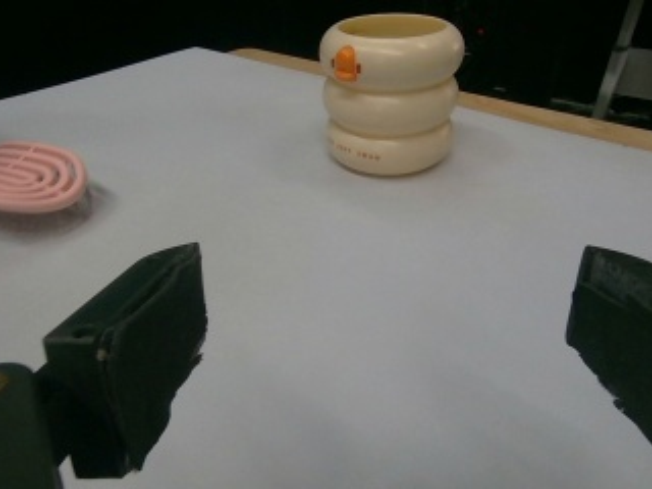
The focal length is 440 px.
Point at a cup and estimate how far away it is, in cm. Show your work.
Position in the image: (392, 92)
Edge pixels: (324, 94), (457, 94)
Size in pixels = 457 - 324 = 133 px
Actual size ~ 9.5 cm
Distance = focal length * actual size / size in pixels = 440 * 9.5 / 133 = 31.4 cm
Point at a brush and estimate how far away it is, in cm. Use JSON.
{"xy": [11, 176], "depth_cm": 29.8}
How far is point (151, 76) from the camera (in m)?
0.565
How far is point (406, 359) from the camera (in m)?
0.205
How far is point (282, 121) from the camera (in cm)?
43.6
